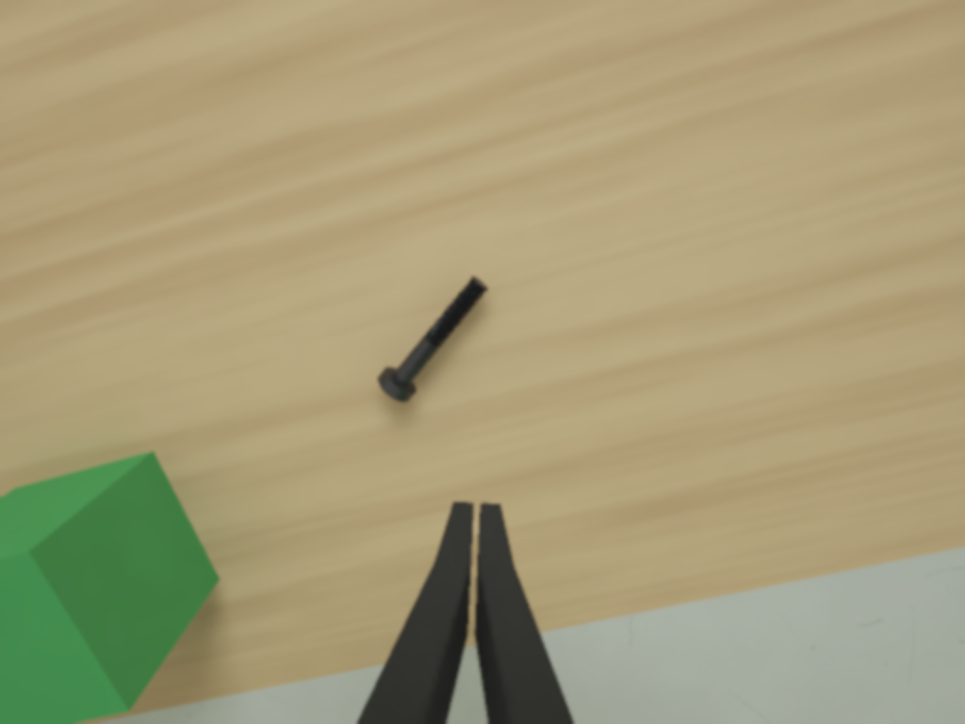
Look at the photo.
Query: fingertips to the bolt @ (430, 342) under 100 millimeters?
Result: yes
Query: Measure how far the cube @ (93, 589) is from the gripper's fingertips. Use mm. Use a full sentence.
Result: The distance from the fingertips to the cube @ (93, 589) is 82 millimeters.
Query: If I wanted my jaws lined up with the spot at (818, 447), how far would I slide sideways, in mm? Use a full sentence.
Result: Lining my fingers up with the spot at (818, 447) takes a sideways move of 86 millimeters right.
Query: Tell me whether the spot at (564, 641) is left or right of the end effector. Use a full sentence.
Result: Relative to the end effector, the spot at (564, 641) falls on the right.
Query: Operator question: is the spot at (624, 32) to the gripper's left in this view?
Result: no
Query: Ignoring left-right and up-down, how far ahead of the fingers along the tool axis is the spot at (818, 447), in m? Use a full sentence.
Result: The gripper's remaining advance to be level with the spot at (818, 447) is 0.030 meters.
